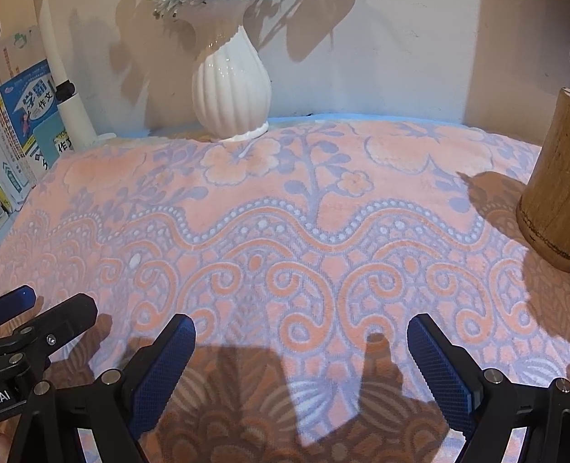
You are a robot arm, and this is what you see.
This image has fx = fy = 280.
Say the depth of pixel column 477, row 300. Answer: Approx. 0.135 metres
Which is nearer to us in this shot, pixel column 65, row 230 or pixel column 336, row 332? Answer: Pixel column 336, row 332
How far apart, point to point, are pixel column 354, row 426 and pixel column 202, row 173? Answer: Approx. 0.242 metres
